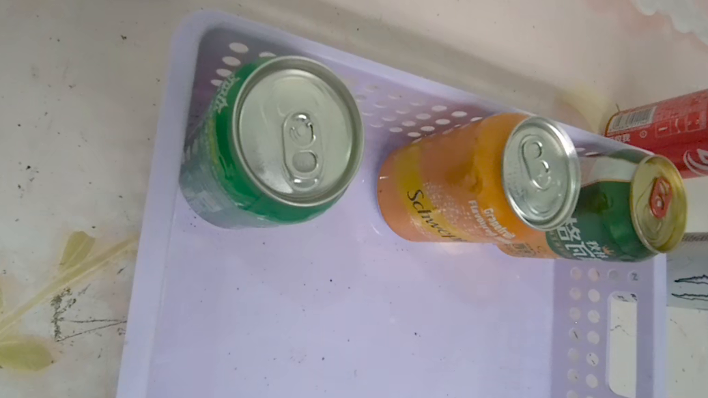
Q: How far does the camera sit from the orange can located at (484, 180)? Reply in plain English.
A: It's roughly 8.9 inches from the lens.
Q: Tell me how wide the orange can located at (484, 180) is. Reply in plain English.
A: 2.4 inches wide.
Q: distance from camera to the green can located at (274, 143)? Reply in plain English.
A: Its depth is about 6.9 inches.
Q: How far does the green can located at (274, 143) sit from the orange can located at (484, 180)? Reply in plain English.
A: That's roughly 4.3 inches.
